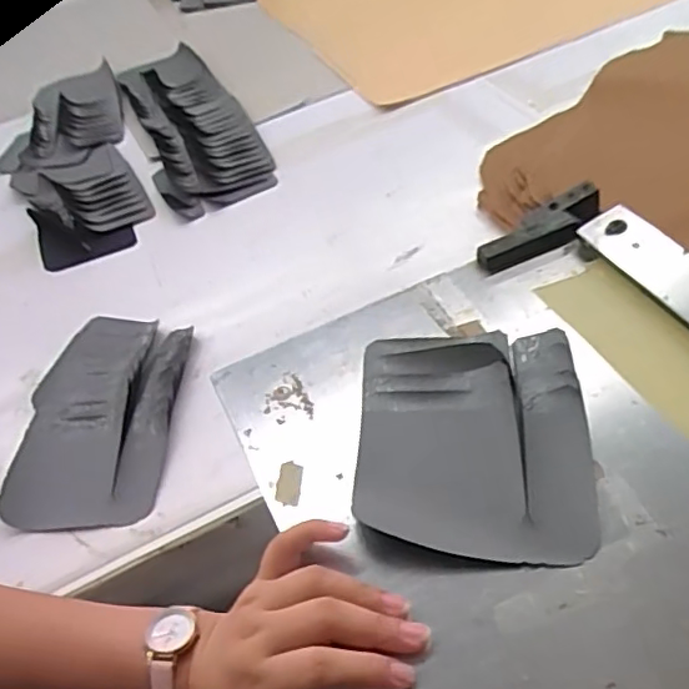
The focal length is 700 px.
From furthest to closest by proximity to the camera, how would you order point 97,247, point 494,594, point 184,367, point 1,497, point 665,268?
point 97,247 > point 184,367 > point 1,497 > point 665,268 > point 494,594

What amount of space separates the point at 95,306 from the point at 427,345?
495 millimetres

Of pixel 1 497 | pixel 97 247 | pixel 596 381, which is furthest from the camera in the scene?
pixel 97 247

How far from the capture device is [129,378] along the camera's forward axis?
64.0 cm

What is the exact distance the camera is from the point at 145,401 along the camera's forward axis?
2.042 feet

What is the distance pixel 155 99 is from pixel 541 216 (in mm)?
736

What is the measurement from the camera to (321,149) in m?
0.914

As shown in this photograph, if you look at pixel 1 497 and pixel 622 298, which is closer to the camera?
pixel 622 298

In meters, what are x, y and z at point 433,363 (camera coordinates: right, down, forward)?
(0.056, 0.012, 0.438)

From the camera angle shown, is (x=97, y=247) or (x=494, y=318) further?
(x=97, y=247)

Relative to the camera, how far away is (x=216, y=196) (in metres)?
0.829

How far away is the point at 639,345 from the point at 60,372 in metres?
0.509

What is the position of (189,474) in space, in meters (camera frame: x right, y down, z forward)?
(-0.125, 0.105, 0.561)

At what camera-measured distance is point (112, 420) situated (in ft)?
2.024

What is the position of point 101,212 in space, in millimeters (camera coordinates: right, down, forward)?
(-298, -162, 855)

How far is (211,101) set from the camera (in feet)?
3.330

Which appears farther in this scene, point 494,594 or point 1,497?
point 1,497

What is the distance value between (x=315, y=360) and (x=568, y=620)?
8.63 inches

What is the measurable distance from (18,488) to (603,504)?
452 millimetres

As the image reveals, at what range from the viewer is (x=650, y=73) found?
0.810 meters

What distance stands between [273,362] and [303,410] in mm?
47

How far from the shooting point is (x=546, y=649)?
322mm

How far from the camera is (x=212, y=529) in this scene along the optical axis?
53.3cm
